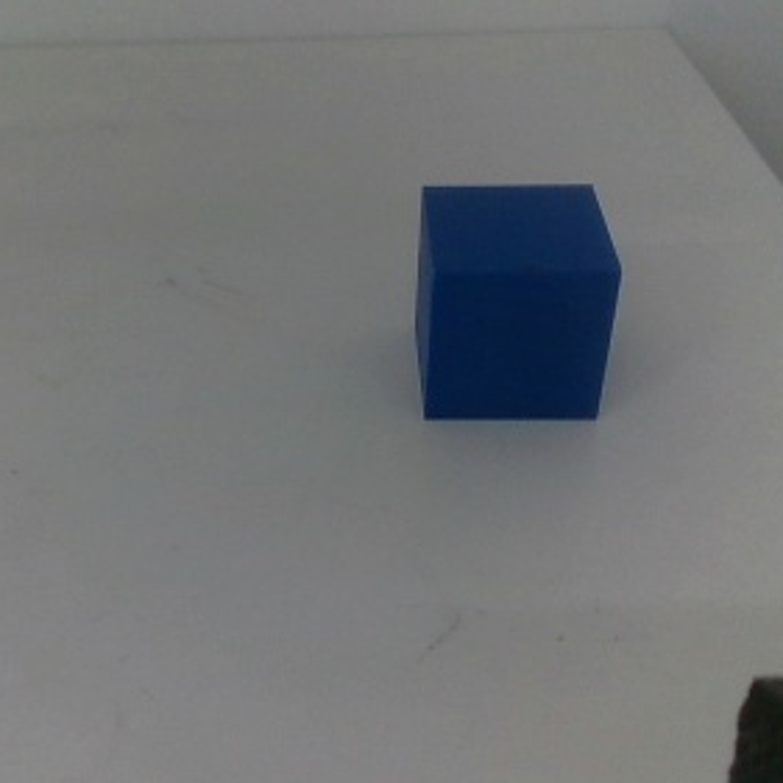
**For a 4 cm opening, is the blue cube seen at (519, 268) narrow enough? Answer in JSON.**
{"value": false}

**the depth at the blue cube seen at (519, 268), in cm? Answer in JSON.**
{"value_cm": 34.2}

